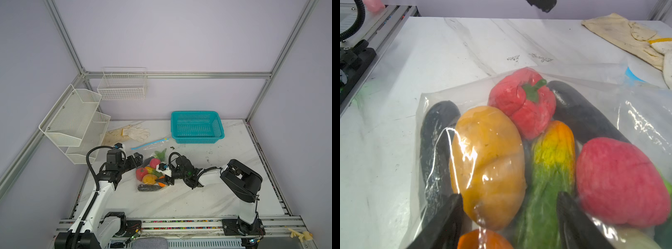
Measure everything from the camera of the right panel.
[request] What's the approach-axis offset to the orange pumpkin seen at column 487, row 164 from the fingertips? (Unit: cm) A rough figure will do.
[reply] approx. 2 centimeters
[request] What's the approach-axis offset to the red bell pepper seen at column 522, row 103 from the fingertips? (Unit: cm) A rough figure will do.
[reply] approx. 7 centimeters
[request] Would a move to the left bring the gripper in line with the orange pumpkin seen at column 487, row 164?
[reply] yes
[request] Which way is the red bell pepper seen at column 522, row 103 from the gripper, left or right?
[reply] right
